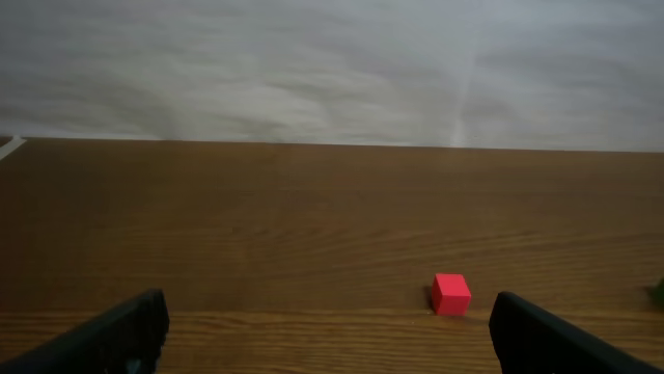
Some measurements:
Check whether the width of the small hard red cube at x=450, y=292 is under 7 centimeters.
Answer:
Yep
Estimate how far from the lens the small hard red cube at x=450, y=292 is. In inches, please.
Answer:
11.7 inches
